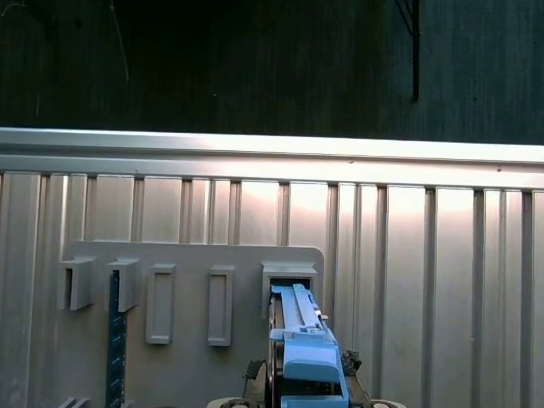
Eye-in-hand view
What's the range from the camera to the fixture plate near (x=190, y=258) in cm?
30.7 cm
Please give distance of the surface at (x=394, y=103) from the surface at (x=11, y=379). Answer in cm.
107.4 cm
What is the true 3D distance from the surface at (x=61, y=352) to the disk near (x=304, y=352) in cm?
25.7 cm
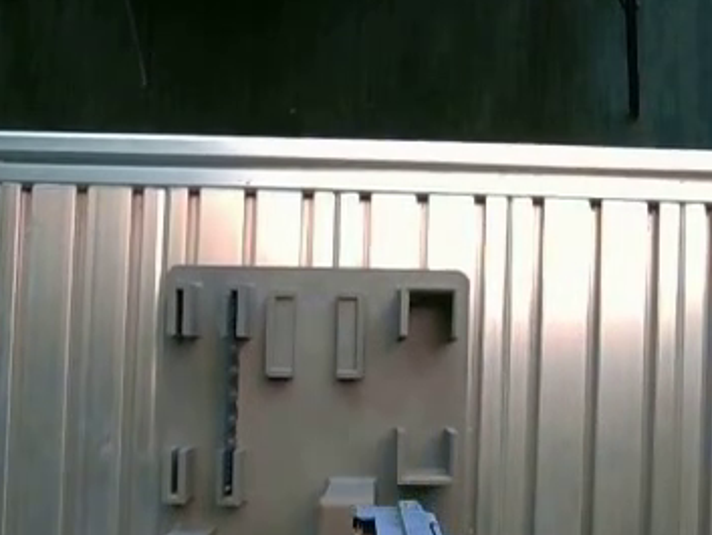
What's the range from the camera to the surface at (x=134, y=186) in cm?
56.5 cm
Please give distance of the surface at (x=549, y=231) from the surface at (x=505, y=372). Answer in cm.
10.2 cm
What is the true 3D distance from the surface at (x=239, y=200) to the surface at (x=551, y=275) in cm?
22.2 cm
